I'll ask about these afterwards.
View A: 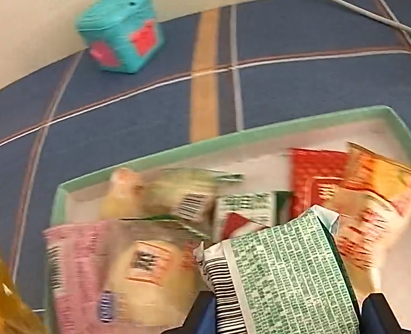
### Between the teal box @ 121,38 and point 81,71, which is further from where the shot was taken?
Point 81,71.

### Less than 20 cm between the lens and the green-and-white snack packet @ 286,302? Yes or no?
Yes.

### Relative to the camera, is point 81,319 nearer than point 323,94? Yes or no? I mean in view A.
Yes.

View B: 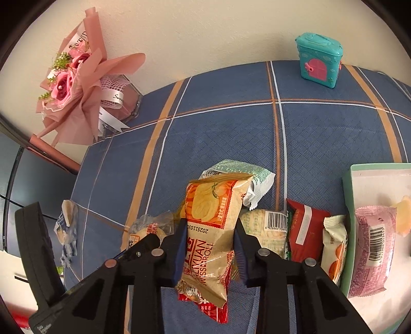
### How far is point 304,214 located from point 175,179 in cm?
Approximately 18.1 cm.

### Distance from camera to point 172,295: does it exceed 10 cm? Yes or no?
Yes.

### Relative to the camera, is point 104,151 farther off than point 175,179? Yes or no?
Yes.

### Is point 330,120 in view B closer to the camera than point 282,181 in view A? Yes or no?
Yes.

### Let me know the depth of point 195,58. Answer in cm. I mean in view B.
Approximately 29.4 cm.

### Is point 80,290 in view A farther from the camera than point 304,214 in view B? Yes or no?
Yes.

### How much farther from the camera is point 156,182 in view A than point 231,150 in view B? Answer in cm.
4.0 cm.

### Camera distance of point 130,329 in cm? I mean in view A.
Approximately 17.8 cm.

